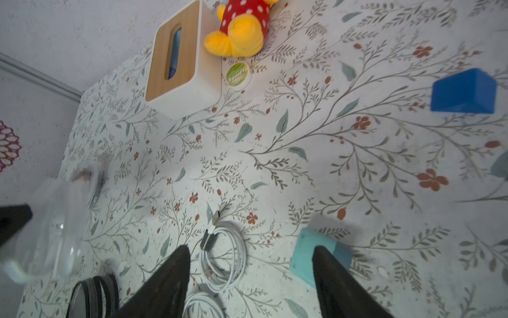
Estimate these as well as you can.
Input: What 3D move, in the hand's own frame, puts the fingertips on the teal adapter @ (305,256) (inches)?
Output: right: 1.9 inches, down: 2.4 inches, forward: 1.8 inches
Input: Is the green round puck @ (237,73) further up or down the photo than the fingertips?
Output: up
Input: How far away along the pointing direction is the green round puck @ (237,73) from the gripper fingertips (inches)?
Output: 10.1 inches
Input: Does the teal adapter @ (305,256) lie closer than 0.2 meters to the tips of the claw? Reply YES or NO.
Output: YES
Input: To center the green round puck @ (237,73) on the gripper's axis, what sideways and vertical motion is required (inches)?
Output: left: 1.0 inches, up: 2.8 inches
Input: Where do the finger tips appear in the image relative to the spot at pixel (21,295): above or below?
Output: above
